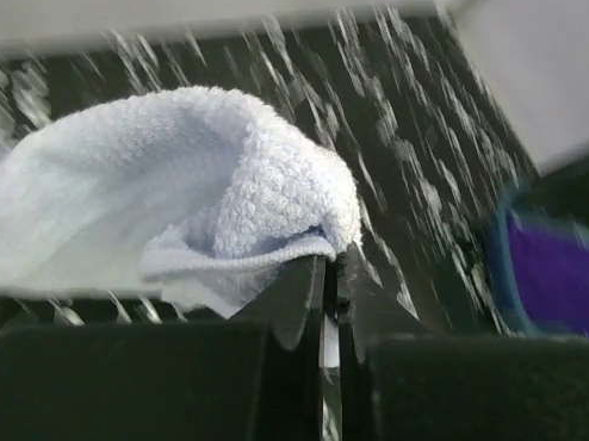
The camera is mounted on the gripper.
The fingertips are 39.7 cm off the work surface.
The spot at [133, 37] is 0.0 cm above the work surface.
